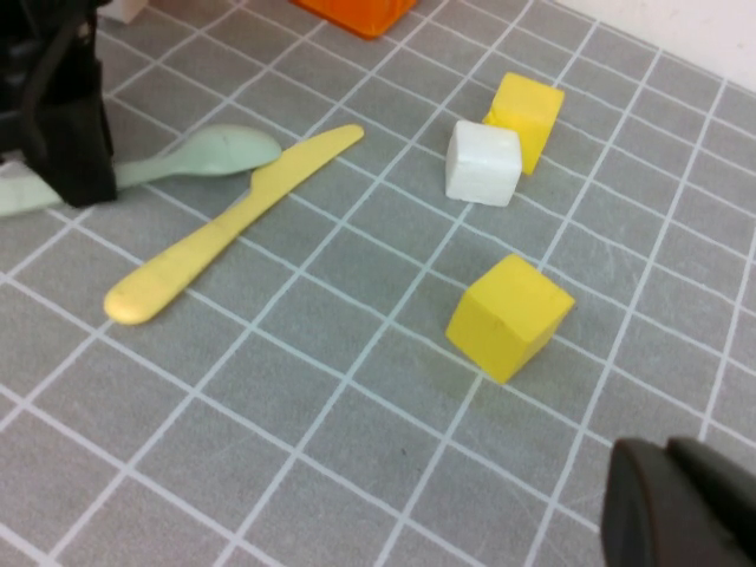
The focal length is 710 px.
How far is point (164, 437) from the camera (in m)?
0.28
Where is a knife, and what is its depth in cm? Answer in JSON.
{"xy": [145, 292], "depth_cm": 30.5}
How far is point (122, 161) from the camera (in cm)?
36.0
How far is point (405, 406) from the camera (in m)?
0.30
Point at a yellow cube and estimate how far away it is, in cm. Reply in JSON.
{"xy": [510, 312], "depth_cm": 30.0}
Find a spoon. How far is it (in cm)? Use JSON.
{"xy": [225, 148], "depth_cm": 37.3}
